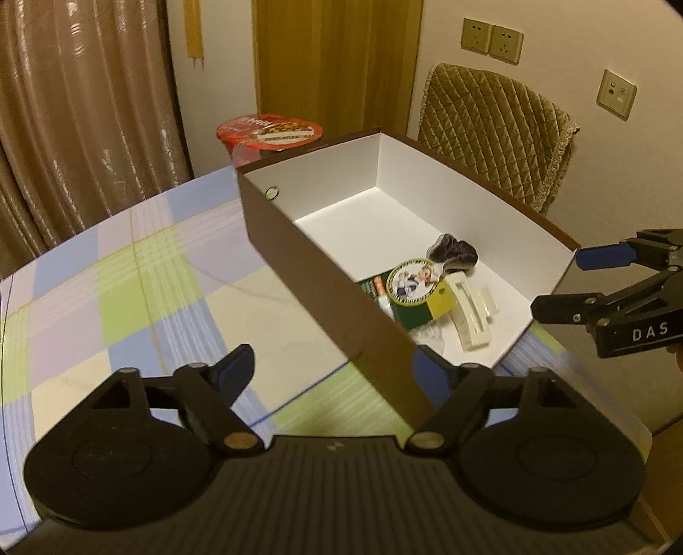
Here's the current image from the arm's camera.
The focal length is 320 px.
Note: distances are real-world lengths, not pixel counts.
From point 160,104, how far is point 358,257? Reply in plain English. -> Around 120.0 centimeters.
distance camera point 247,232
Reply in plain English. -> It's roughly 42.2 centimeters from the lens.
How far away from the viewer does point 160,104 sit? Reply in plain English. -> Around 104.9 centimeters.
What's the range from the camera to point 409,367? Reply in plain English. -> 22.0 centimeters.
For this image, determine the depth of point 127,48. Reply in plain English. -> Point 127,48 sits about 80.4 centimeters away.
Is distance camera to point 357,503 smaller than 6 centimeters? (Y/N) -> Y
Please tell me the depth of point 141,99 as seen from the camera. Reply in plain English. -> Looks like 98.6 centimeters.
